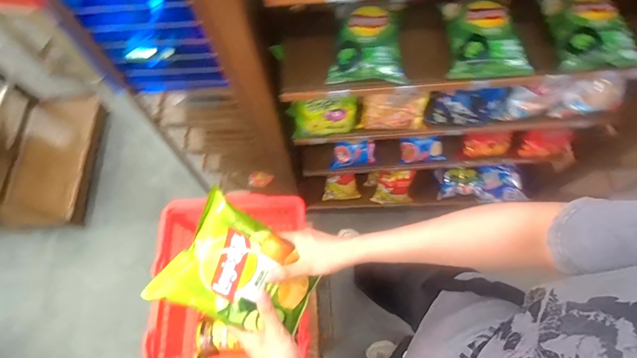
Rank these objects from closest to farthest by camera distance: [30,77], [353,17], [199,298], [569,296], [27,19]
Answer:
[569,296], [199,298], [353,17], [27,19], [30,77]

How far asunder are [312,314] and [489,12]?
830 mm

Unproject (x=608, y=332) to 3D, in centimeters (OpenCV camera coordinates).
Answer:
(21.2, 11.2, 25.7)

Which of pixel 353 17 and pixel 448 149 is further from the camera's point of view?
pixel 448 149

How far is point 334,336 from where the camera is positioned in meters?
1.479

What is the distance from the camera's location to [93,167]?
1770 mm

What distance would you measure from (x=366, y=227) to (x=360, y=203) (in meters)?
0.209

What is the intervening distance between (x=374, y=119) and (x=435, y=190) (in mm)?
801

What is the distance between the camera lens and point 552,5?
2.912 feet

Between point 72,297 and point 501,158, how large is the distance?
6.086 ft

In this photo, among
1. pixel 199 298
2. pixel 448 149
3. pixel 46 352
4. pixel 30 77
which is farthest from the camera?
pixel 30 77

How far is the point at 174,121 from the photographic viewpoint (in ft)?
2.855

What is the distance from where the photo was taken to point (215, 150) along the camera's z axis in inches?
42.40

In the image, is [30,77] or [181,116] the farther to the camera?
[30,77]

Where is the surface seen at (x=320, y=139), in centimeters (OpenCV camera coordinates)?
(0.5, -11.7, 103.6)

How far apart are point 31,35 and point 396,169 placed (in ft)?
5.991

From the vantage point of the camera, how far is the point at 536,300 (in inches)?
14.46

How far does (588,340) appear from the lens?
0.268 m

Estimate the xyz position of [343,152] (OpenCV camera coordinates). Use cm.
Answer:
(9.0, -9.3, 126.5)

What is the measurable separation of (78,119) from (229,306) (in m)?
2.116

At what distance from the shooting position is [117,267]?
61.39 inches

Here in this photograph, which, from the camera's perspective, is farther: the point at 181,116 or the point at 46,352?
the point at 46,352

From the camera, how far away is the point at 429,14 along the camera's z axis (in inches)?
34.15
